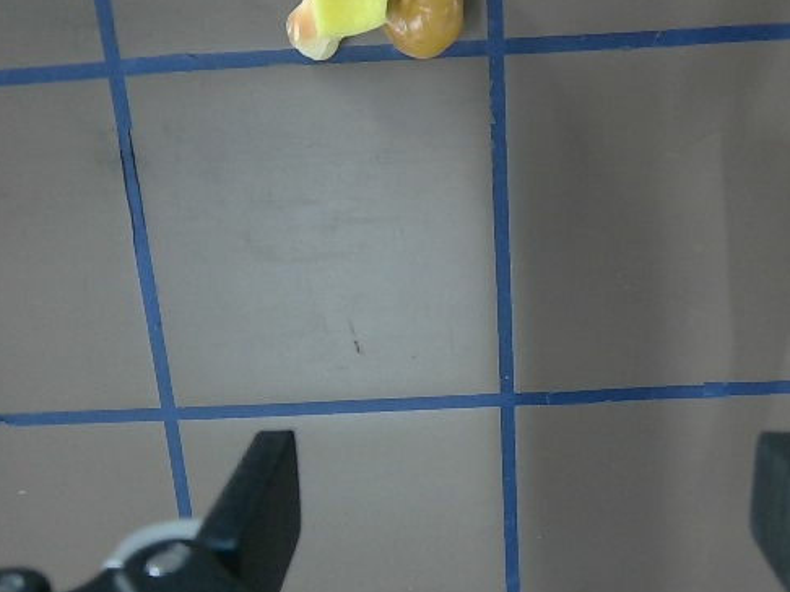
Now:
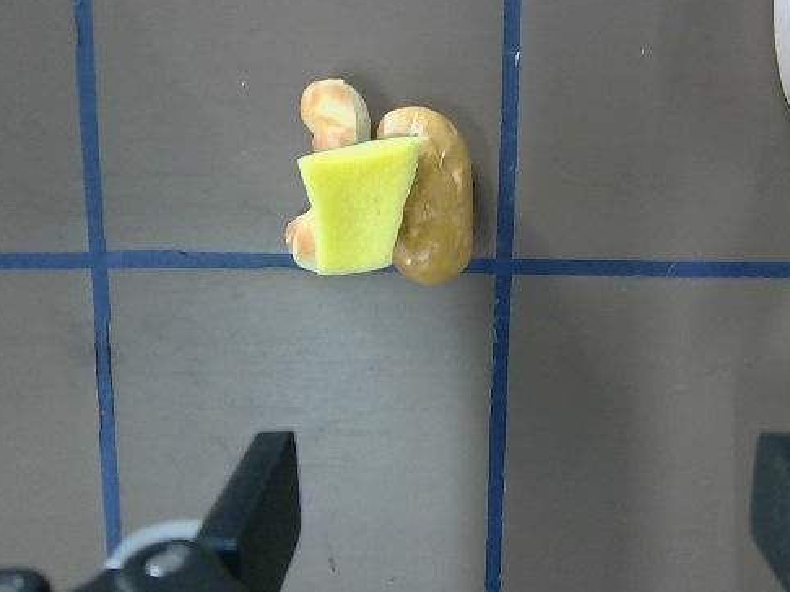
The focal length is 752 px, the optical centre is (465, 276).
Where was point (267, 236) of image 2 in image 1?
[270, 33]
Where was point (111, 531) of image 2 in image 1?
[152, 328]
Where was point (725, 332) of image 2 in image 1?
[712, 98]
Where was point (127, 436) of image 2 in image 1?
[158, 237]
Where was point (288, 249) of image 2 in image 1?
[290, 42]
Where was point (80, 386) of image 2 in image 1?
[110, 192]
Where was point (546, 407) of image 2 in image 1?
[545, 183]
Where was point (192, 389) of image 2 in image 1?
[213, 188]
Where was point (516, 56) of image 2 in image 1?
out of view
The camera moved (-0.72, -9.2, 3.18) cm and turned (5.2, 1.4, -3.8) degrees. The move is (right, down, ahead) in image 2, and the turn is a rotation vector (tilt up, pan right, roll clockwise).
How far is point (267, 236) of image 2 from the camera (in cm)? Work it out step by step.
Match in image 1: (270, 33)
Lens distortion: small
Without the rotation = (270, 33) rotated by (-5.2, -1.4, 3.8) degrees = (270, 92)
Disparity in y = 92 - 236 = -144 px
Pixels from centre = 92 - 276 = -184 px
Depth = (focal length · move down - pixels from centre · move ahead) / disparity = (752 · (-9.2) - (-184) · 3.18) / (-144) = (-6918.4 - (-585.12)) / (-144) = -6333.28 / (-144) = 44.0 cm
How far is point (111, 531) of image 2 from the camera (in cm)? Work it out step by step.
Match in image 1: (152, 328)
Lens distortion: small
Without the rotation = (152, 328) rotated by (-5.2, -1.4, 3.8) degrees = (122, 376)
Disparity in y = 376 - 531 = -155 px
Pixels from centre = 376 - 276 = 100 px
Depth = (focal length · move down - pixels from centre · move ahead) / disparity = (752 · (-9.2) - 100 · 3.18) / (-155) = (-6918.4 - 318) / (-155) = -7236.4 / (-155) = 46.7 cm
